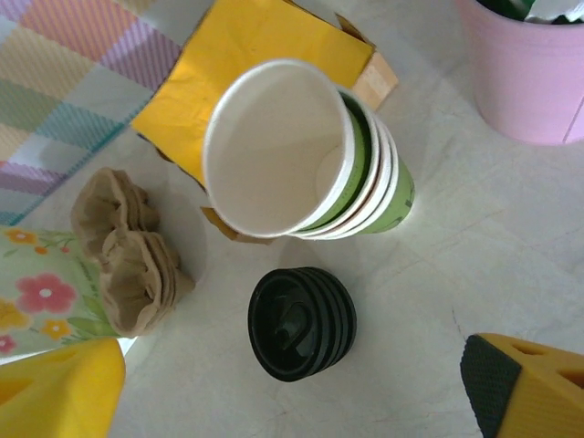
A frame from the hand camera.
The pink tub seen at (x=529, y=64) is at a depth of 16.3 cm.
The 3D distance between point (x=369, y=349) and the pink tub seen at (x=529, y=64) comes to 24.2 cm.
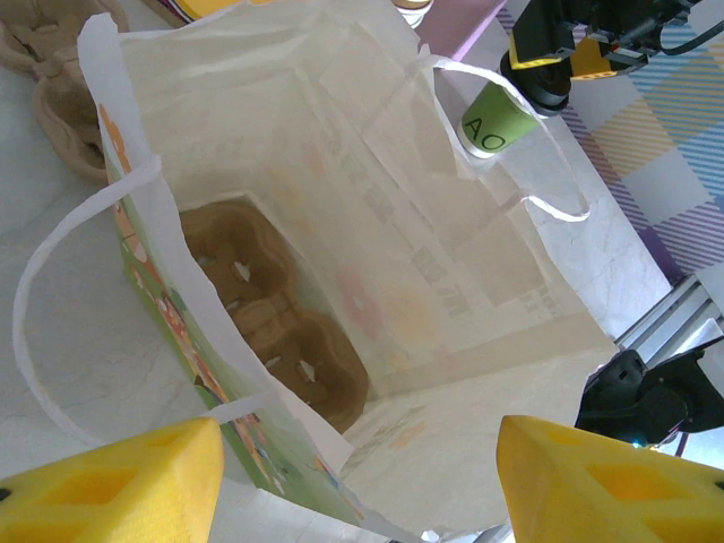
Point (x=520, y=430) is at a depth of 8.1 cm.
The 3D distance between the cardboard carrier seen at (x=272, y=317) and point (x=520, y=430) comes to 29.0 cm.
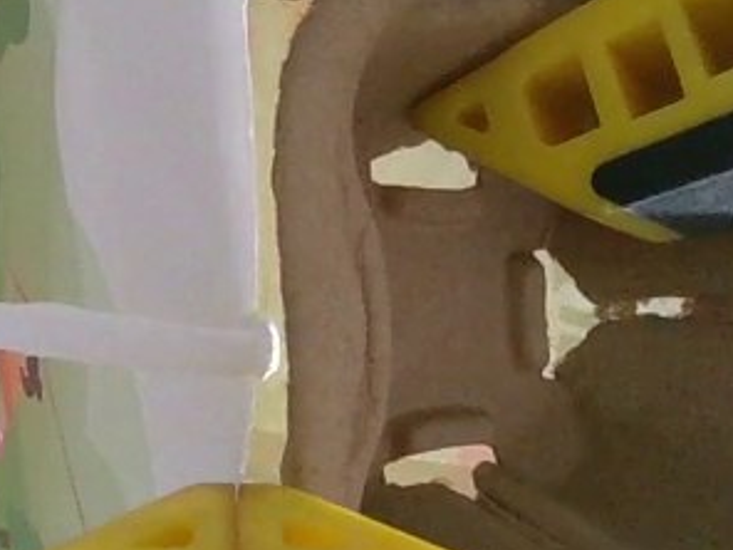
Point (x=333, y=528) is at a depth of 8.3 cm.
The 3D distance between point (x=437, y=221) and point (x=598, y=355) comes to 3.7 cm.
